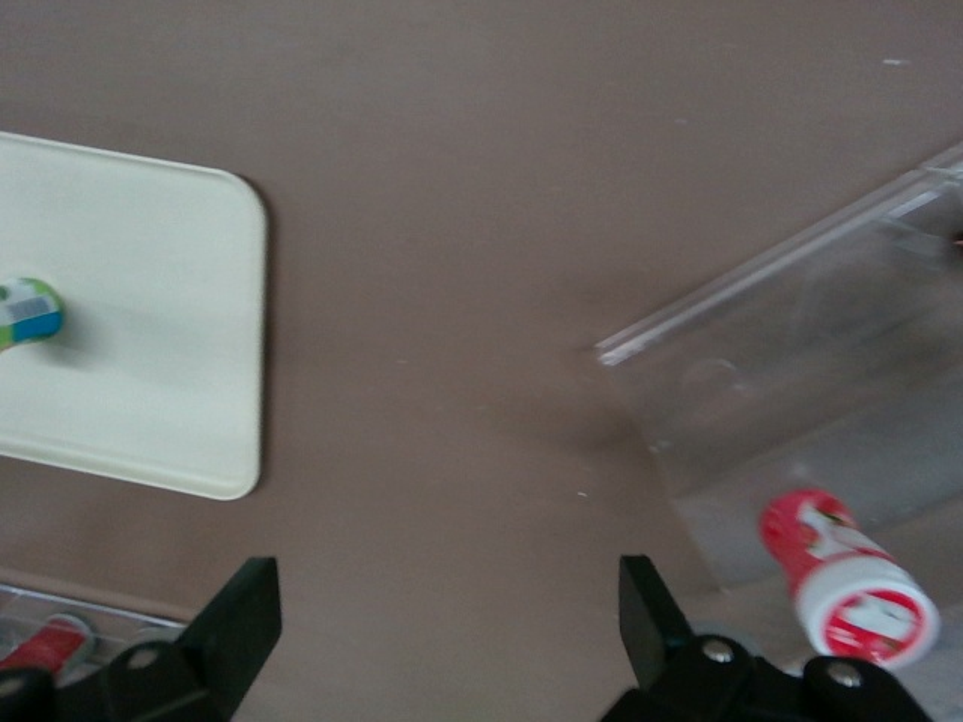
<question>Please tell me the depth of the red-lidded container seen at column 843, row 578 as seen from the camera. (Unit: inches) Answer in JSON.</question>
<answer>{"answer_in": 10.6}</answer>
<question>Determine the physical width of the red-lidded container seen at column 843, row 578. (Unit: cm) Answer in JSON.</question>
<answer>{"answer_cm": 5.6}</answer>
